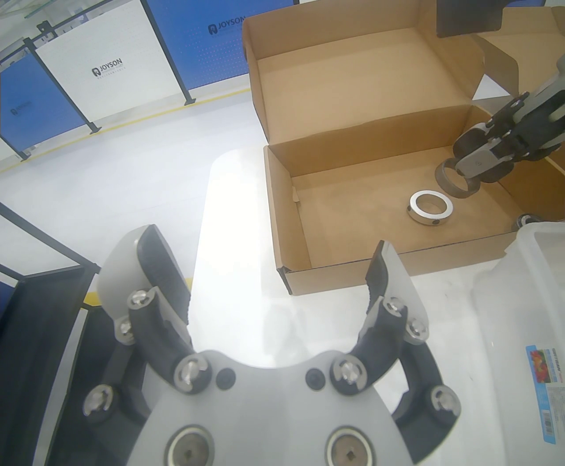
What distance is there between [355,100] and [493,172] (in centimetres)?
21.8

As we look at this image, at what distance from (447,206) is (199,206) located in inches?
56.23

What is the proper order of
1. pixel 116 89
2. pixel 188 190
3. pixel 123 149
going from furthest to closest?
pixel 116 89 > pixel 123 149 > pixel 188 190

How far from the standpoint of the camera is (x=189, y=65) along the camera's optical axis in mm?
2355

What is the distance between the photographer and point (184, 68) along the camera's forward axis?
2382 millimetres

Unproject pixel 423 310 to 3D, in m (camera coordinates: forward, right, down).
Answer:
(0.085, 0.063, 0.031)

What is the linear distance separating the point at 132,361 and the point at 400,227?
0.977ft

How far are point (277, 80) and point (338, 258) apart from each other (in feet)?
1.060

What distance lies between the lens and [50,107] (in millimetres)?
2552

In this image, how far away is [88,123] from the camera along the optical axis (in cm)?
280.7

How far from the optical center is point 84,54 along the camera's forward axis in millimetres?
2119

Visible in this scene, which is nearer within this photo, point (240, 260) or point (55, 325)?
point (240, 260)

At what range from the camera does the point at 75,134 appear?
2891 mm

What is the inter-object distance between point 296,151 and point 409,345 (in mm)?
305

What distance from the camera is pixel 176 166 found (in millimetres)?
1848

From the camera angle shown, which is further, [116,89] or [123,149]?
[116,89]

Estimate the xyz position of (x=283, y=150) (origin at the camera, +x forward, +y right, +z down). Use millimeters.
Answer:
(325, 18, -132)

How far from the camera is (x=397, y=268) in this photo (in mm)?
100

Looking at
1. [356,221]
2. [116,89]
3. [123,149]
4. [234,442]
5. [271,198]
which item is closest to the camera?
[234,442]

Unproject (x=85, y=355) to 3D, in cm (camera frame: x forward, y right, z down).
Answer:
(97.1, -91.5, 58.5)

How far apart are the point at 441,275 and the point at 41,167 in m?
4.204

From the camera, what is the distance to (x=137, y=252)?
0.293 feet

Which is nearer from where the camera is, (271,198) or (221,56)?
(271,198)
